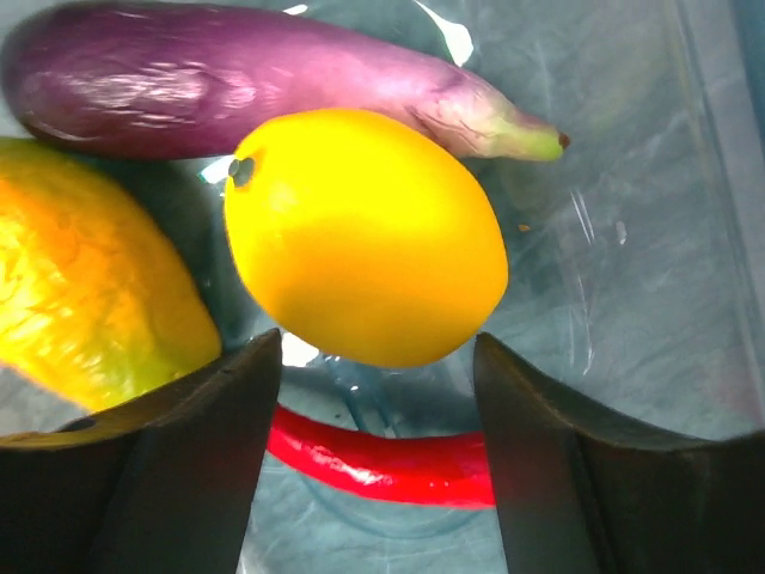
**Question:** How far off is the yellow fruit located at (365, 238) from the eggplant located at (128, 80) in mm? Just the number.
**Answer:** 79

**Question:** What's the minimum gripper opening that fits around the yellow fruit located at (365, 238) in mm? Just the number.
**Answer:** 80

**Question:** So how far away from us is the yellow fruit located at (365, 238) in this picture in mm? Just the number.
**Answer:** 117

